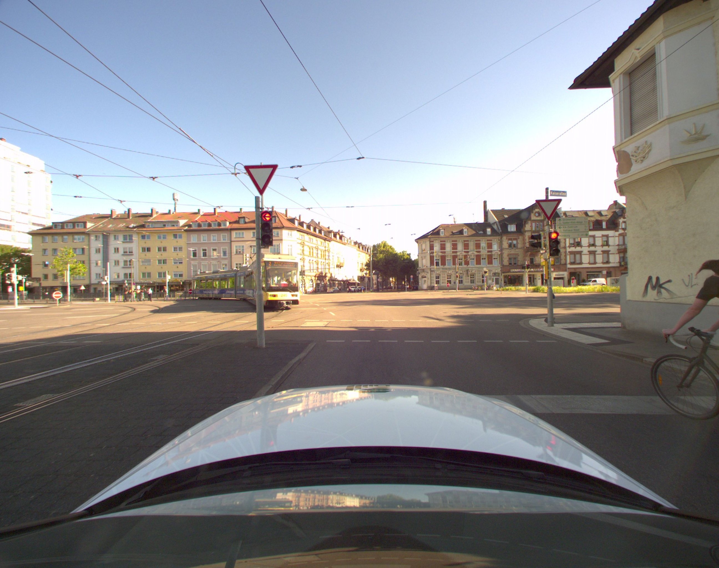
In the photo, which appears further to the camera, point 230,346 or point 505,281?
point 505,281

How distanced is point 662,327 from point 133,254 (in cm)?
7743

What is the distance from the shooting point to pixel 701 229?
5.85 metres

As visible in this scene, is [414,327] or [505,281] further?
[505,281]

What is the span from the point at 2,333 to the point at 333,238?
71718 millimetres

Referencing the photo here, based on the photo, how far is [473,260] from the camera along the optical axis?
189ft

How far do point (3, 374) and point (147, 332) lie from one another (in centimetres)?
430

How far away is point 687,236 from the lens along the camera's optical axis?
6117mm

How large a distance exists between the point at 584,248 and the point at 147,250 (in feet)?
316

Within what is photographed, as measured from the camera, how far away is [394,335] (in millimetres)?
7755

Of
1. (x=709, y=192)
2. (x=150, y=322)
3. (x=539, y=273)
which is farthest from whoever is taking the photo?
(x=539, y=273)

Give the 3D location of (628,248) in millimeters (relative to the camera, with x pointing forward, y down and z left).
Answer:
(7499, -945, -7371)

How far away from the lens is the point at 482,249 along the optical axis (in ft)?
188

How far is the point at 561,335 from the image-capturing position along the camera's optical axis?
24.7 ft

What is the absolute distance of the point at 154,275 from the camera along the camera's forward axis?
58.5 meters

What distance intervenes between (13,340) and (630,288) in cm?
1750

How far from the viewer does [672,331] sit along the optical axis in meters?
3.01

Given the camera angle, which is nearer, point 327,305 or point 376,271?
point 327,305

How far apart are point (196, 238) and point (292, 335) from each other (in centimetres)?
6226

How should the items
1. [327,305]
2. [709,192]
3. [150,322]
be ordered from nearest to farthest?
[709,192], [150,322], [327,305]

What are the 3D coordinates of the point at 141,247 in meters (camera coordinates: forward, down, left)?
(58.60, -7.53, 48.56)

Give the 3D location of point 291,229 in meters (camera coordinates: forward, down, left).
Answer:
(58.94, -11.38, 16.10)

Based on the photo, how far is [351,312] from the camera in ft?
44.6
